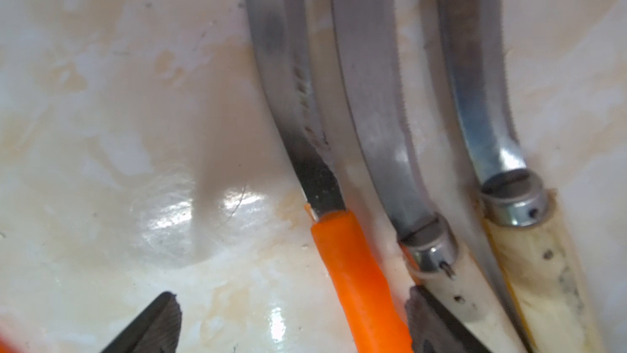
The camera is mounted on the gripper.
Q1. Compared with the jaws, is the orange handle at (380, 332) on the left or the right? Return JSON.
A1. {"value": "right"}

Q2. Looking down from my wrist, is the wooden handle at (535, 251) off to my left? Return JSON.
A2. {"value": false}

